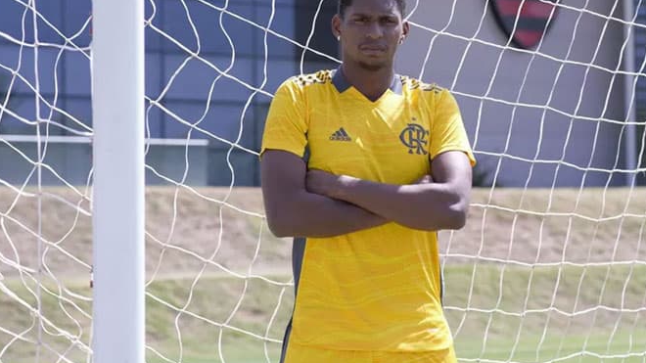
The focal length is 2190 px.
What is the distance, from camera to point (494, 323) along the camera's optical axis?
17.7m

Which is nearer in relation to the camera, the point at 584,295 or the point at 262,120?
the point at 584,295

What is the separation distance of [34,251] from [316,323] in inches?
377

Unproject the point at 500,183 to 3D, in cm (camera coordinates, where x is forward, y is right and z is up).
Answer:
(4112, 334, -4)

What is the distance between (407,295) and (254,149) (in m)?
35.2

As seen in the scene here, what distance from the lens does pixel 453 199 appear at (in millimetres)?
4939

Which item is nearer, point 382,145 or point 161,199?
point 382,145

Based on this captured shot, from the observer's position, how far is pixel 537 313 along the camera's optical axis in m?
17.9

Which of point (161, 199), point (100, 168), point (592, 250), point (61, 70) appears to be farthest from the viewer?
point (61, 70)

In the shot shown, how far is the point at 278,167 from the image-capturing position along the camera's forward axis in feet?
16.2

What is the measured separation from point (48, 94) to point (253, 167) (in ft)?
13.1

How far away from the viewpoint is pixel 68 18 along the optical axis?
36.9 metres

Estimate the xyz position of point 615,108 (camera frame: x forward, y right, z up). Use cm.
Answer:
(4432, 593, 149)

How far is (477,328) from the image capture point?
17019mm

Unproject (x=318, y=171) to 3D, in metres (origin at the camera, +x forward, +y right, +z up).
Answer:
(4.95, -0.01, 0.02)

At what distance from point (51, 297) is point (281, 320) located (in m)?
2.27

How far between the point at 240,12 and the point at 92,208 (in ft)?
111

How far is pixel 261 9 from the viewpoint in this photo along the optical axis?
39.2 meters

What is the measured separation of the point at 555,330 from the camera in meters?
17.8

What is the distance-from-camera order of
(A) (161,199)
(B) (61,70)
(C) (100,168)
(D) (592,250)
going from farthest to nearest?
1. (B) (61,70)
2. (D) (592,250)
3. (A) (161,199)
4. (C) (100,168)

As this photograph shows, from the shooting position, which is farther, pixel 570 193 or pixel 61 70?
pixel 61 70

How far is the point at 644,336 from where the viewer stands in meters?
17.7

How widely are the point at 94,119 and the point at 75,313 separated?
29.4 ft
